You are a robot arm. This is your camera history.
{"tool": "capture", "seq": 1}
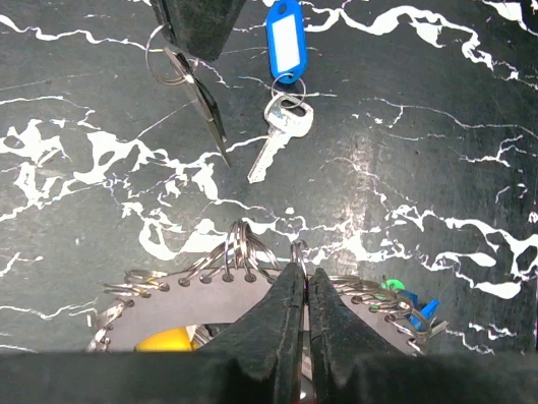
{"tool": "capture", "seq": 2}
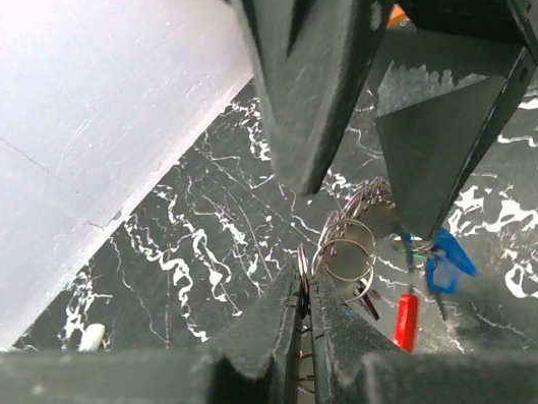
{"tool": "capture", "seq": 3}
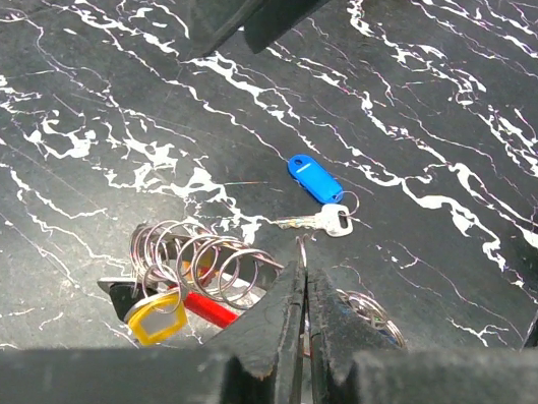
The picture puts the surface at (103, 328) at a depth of 9.8 inches.
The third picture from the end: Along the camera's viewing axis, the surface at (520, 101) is 10.1 inches out.
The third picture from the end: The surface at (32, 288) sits 8.3 inches from the camera.
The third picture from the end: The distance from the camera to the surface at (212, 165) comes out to 9.1 inches.
